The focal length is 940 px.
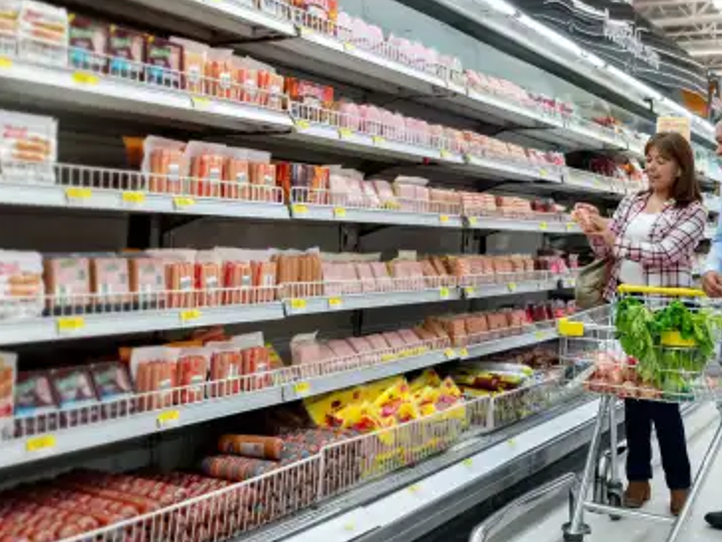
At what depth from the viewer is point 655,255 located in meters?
3.92

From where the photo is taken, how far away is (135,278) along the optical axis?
2662 millimetres

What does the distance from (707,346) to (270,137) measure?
179 cm

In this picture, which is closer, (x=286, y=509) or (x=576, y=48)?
(x=286, y=509)

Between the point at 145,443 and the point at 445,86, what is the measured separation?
2022mm

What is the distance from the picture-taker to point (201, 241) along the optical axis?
3.58m

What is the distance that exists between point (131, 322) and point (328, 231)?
6.61 feet

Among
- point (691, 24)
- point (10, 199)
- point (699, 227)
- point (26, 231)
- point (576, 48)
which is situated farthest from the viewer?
point (691, 24)

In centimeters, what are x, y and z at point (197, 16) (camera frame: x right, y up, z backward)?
(-53, 82, -305)

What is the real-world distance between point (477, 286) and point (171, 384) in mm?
2166

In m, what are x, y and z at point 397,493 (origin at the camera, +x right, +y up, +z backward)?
(0.13, -0.77, -3.25)

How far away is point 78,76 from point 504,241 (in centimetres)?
455

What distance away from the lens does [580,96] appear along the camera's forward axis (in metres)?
7.45

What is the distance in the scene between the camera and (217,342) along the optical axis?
9.92ft

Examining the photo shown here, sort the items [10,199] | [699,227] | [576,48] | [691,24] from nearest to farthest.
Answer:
[10,199], [699,227], [576,48], [691,24]

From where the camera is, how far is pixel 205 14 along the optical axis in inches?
119

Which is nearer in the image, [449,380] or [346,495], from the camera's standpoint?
[346,495]

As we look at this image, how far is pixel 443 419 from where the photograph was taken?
382 cm

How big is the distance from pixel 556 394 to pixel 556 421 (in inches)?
13.3

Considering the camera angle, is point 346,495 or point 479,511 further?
point 479,511

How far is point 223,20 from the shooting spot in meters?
3.09

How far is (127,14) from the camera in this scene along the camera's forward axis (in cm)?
306

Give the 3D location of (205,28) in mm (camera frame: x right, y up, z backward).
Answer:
(-541, 840, -3265)
